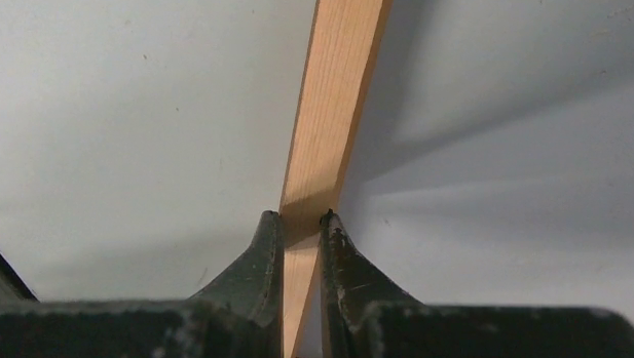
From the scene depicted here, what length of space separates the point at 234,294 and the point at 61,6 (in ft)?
0.33

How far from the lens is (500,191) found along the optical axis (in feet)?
0.52

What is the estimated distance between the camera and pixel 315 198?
0.441 feet

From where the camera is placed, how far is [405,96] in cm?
13.8

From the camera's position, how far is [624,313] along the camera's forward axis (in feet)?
0.65

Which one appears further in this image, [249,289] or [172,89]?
[172,89]

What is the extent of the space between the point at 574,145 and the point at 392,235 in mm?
70

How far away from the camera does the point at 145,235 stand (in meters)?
0.17

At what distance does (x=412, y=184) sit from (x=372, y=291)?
0.08 meters

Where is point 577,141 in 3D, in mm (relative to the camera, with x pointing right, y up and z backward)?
(86, 13, -146)

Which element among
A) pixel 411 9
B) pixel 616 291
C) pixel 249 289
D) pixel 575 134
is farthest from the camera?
pixel 616 291

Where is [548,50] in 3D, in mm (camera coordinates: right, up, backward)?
(67, 37, -128)

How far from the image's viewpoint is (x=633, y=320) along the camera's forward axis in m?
0.20

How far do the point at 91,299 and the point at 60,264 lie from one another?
2.4cm

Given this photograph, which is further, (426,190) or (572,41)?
(426,190)

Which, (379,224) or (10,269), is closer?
(379,224)

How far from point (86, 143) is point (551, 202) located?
0.17m

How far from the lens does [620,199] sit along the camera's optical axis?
0.16m

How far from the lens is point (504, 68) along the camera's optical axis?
13.2 centimetres

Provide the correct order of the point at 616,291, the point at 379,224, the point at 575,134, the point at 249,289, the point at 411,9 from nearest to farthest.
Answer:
the point at 249,289 < the point at 411,9 < the point at 575,134 < the point at 379,224 < the point at 616,291

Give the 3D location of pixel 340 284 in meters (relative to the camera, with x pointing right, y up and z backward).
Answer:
(0.004, -0.020, -0.085)

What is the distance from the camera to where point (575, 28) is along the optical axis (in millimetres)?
124

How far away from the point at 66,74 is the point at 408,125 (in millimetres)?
109
